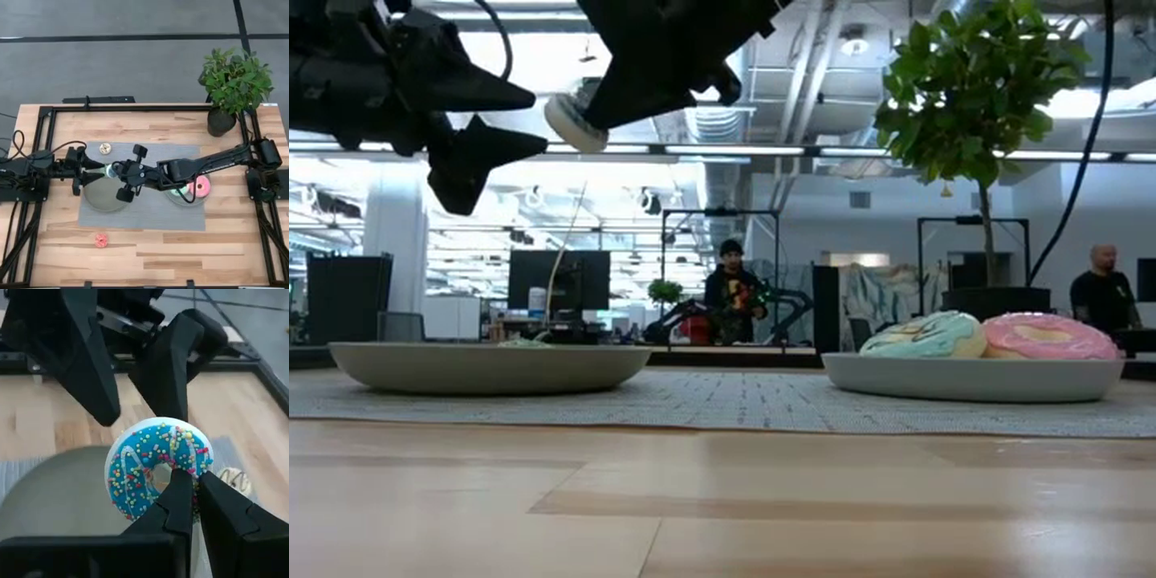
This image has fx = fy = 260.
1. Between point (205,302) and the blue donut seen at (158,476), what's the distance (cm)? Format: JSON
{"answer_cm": 339.4}
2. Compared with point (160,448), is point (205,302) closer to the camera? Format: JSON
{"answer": false}
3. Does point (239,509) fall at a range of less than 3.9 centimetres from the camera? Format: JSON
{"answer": false}
